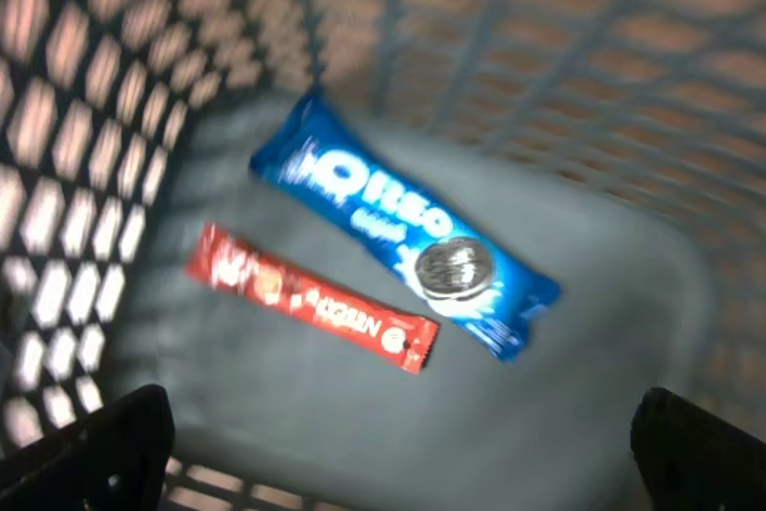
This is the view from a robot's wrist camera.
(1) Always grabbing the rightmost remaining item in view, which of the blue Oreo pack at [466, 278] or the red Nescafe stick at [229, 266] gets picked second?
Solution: The red Nescafe stick
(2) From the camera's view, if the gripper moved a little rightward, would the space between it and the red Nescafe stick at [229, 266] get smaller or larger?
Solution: Larger
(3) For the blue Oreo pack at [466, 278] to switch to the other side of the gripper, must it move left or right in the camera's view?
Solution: Left
